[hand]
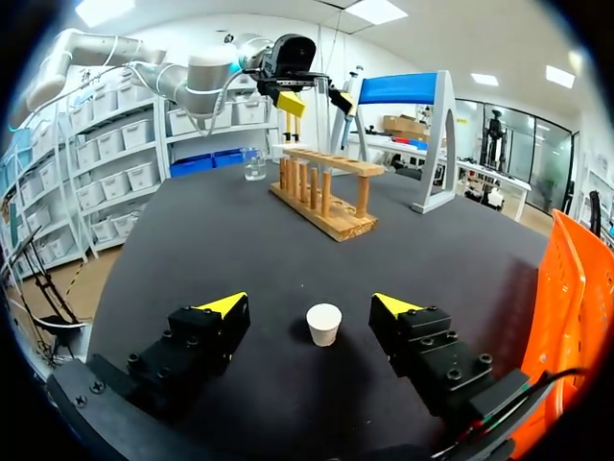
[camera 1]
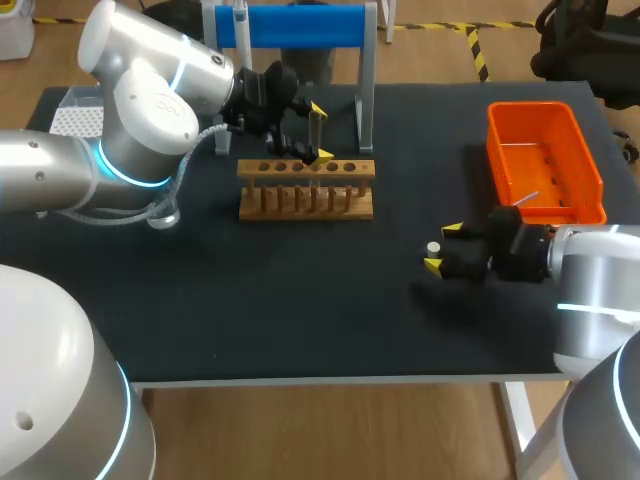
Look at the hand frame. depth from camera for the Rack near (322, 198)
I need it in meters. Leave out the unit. 0.259
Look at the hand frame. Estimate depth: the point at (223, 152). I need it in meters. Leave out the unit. 2.075
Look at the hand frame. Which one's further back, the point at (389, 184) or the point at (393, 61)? point at (393, 61)
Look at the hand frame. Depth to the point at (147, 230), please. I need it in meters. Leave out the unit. 0.263
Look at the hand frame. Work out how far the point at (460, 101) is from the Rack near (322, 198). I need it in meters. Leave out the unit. 6.458
